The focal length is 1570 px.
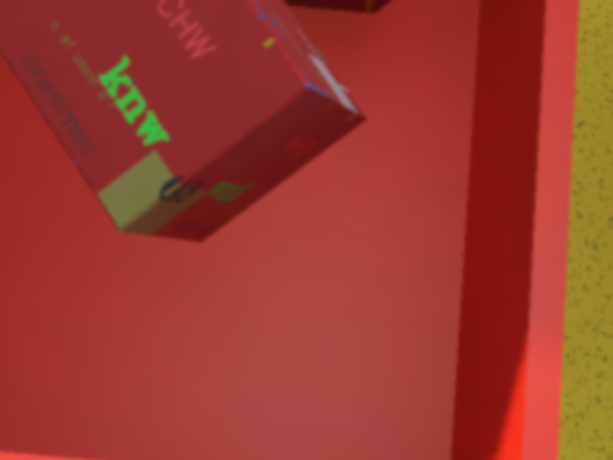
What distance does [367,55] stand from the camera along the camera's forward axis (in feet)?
1.979

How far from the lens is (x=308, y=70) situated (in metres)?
0.421

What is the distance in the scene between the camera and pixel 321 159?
591 millimetres

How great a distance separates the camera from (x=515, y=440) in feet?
1.343

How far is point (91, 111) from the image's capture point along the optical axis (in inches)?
16.34

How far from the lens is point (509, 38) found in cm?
50.5

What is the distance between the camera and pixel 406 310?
0.577 m
